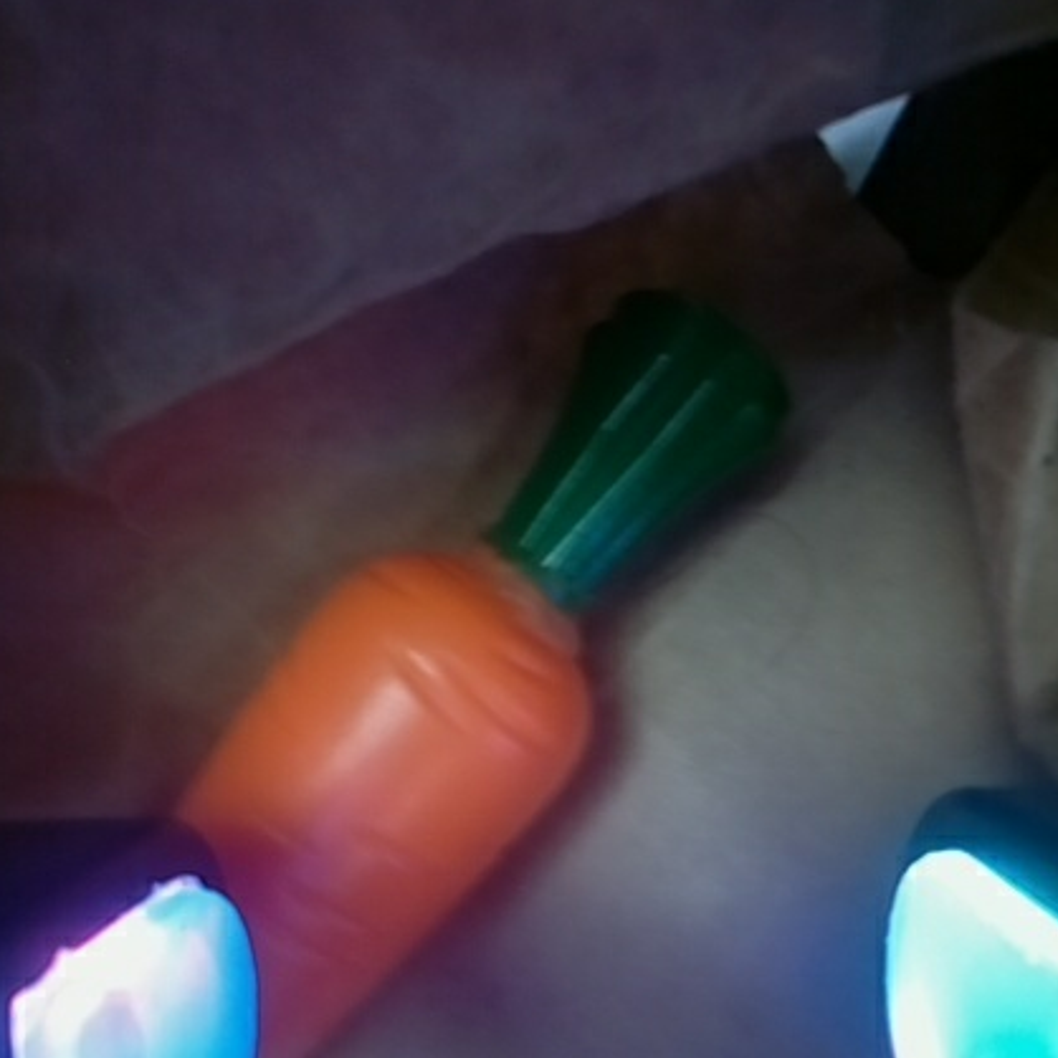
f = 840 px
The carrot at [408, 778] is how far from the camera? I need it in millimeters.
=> 75 millimetres
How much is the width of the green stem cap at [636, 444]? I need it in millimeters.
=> 17 millimetres
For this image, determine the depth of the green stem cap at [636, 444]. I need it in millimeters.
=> 81 millimetres
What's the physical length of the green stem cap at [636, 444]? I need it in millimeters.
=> 31 millimetres
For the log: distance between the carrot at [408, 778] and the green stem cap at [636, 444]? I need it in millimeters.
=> 38 millimetres
